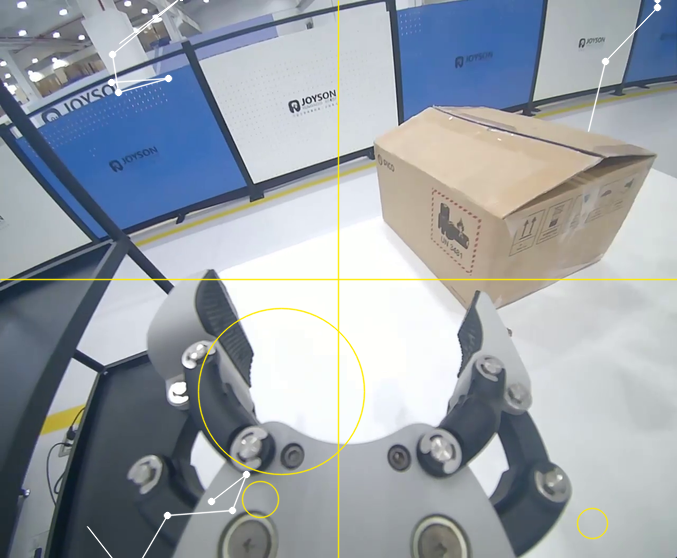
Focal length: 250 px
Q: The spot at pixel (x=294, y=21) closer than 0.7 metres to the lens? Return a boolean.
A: False
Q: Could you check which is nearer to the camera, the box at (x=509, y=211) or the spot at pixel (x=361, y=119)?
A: The box at (x=509, y=211).
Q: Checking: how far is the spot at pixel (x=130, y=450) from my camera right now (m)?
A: 0.55 metres.
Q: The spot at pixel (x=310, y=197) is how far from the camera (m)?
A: 2.14 metres.
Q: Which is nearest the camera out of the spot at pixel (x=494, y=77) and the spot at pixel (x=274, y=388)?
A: The spot at pixel (x=274, y=388).
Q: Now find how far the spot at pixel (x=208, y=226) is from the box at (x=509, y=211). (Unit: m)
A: 2.40 metres.
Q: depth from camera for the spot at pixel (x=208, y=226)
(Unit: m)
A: 2.17 metres.
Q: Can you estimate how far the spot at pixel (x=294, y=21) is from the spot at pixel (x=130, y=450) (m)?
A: 2.53 metres.
